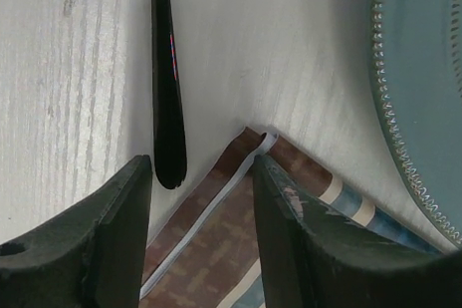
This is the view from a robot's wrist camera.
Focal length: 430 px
Give the pixel coordinates of a slender black handle.
(164,68)
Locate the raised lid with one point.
can't see any raised lid
